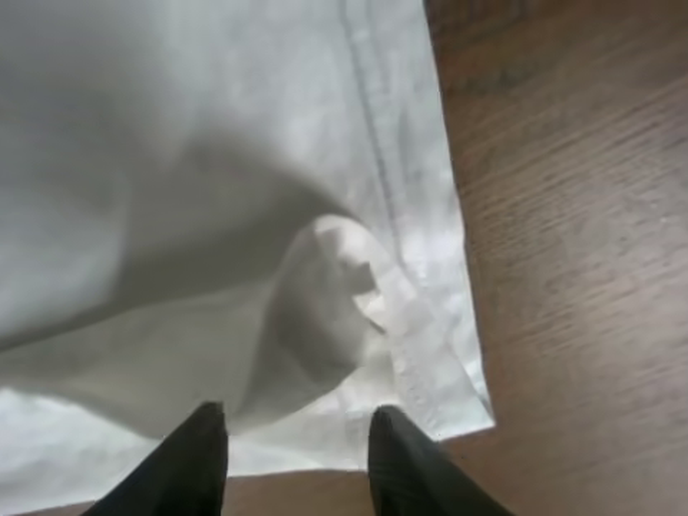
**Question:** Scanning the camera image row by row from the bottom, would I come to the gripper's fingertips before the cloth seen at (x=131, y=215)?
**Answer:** yes

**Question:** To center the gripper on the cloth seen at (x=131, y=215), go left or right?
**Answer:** left

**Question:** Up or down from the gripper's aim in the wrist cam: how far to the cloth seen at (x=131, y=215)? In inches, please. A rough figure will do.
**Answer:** 1 inch up

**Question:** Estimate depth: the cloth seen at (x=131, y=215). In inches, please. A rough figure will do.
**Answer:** 6 inches

